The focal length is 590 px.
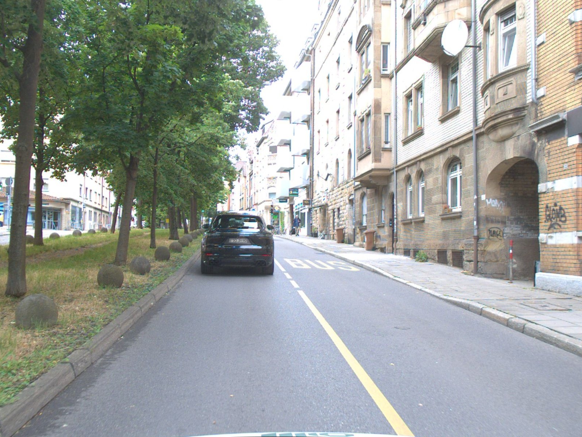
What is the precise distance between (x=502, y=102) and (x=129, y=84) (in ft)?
35.0

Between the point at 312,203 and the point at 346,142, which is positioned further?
the point at 312,203

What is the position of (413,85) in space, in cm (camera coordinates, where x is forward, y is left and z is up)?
(2315, -482, 498)

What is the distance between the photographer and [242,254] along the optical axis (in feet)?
48.4

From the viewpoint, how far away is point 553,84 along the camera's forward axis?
13.1 metres

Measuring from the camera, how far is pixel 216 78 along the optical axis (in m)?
16.9

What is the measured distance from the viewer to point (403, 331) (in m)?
8.32

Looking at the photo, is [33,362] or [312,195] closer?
[33,362]

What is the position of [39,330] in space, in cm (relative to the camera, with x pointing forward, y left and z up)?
(676, 293, -124)

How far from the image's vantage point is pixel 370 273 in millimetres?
17722

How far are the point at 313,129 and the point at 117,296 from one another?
4231 cm

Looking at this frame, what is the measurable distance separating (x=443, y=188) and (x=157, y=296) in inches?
484

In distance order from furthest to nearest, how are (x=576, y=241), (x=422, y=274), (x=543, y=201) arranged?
(x=422, y=274)
(x=543, y=201)
(x=576, y=241)

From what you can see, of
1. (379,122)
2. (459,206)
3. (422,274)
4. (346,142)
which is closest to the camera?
(422,274)

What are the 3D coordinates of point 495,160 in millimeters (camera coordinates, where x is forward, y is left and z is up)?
(16037, -5532, 1511)

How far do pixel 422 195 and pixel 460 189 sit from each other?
12.2 ft

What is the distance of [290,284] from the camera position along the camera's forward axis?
1381 centimetres

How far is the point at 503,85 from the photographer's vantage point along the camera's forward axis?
14.9 metres

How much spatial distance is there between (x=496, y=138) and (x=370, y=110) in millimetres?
11611

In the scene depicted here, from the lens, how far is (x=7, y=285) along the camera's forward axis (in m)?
10.4

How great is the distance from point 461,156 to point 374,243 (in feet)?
34.3

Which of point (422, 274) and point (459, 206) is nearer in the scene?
point (422, 274)

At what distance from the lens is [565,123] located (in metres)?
12.5
